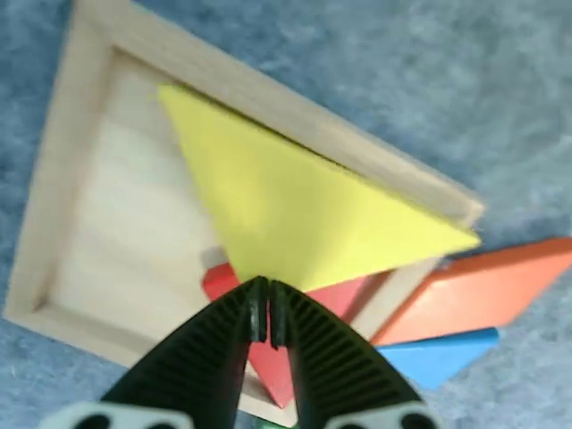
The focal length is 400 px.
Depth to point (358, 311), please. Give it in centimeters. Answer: It's roughly 13.8 centimeters from the lens.
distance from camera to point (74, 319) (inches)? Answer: It's about 5.9 inches away.
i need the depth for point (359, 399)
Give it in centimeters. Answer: That's 7.9 centimeters.
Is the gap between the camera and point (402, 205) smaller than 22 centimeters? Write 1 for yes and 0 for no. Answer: 1
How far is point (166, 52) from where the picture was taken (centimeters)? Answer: Approximately 10.1 centimeters.
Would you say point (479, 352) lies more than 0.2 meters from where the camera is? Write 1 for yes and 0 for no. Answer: 0
